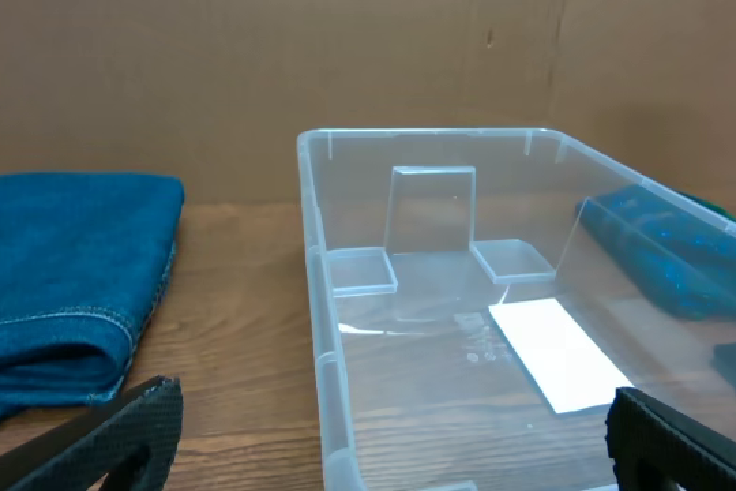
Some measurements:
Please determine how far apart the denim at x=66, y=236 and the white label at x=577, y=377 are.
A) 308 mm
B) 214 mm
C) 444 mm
C)

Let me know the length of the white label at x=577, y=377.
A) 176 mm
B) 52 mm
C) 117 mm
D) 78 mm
C)

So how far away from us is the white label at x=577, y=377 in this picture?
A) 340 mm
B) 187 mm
A)

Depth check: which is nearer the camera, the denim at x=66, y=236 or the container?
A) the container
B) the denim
B)

